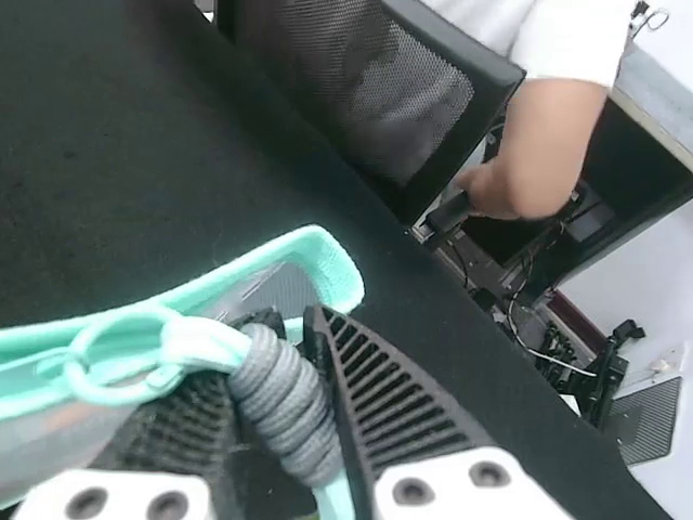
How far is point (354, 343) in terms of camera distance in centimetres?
11.3

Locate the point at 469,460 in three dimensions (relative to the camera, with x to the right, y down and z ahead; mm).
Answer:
(20, 32, 76)

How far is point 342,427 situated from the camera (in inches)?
3.84

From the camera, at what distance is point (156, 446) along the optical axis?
0.271ft

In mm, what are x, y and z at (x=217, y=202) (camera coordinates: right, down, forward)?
(-105, -44, 414)

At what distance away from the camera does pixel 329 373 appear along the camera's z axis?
11.0cm

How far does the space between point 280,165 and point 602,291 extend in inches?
56.29

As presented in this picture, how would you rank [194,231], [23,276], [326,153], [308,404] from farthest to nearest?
[326,153] > [194,231] > [23,276] > [308,404]

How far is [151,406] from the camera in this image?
92 millimetres

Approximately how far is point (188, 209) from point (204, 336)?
31.3 cm

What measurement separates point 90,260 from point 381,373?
0.972ft

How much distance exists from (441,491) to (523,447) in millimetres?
374

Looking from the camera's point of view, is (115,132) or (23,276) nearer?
(23,276)

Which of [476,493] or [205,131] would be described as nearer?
[476,493]

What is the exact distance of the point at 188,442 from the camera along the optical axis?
0.084 metres

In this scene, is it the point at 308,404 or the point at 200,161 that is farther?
the point at 200,161

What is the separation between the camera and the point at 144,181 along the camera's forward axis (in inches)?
15.54

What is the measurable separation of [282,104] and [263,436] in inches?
18.83

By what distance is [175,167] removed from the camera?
41.7cm

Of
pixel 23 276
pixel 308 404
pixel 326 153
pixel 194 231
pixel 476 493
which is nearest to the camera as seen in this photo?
pixel 476 493

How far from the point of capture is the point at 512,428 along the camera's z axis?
0.406 meters

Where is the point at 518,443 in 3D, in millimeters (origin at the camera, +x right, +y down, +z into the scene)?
(143, 153, 399)

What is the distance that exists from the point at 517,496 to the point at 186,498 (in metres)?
0.047
